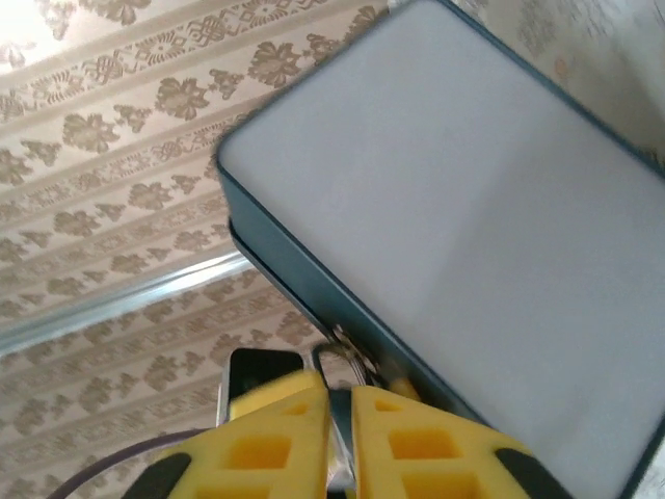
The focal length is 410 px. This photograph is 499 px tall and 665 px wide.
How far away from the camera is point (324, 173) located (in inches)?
5.60

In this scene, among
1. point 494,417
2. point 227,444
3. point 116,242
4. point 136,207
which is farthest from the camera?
point 116,242

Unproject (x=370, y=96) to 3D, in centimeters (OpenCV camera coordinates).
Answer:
(1.3, -5.8, 15.3)

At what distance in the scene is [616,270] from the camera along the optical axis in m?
0.144

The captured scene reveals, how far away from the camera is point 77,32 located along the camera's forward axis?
0.457m

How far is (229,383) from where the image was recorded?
0.667 feet

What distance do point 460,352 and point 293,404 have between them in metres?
0.069

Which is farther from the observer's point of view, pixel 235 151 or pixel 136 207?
pixel 136 207

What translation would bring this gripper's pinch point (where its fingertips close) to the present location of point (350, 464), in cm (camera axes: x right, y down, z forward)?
(0.3, 2.6, 2.3)

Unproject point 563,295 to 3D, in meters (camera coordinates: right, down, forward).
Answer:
(0.079, 0.016, 0.139)

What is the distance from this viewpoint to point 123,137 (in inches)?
22.94

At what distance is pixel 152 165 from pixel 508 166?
60.6 cm

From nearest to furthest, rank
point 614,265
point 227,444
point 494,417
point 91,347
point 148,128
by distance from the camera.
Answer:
point 227,444 < point 494,417 < point 614,265 < point 148,128 < point 91,347

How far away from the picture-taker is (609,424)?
0.128 meters

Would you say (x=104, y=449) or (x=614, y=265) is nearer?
(x=614, y=265)

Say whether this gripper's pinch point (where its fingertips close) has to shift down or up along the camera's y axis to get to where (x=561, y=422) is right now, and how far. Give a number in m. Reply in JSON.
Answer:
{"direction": "down", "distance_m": 0.019}

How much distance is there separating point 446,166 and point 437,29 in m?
0.062

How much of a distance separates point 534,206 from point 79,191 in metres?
0.691

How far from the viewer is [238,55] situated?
1.725ft

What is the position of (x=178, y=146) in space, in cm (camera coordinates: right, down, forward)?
(-24.1, -15.8, 61.8)

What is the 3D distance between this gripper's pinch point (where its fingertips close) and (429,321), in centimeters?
5.0

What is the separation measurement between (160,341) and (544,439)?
2.633ft

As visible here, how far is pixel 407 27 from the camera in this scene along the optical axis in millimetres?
164

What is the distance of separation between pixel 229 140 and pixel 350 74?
2.11 inches

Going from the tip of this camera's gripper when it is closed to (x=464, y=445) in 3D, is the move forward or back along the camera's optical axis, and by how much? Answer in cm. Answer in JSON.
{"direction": "back", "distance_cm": 3.0}

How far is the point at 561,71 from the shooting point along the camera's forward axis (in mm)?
220

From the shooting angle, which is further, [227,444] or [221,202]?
[221,202]
